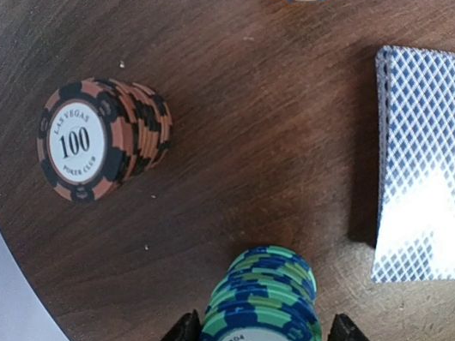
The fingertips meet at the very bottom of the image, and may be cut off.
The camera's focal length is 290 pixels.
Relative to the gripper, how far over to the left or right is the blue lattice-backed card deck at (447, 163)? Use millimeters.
65 mm right
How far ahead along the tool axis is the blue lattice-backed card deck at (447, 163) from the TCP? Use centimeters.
Around 2.1 cm
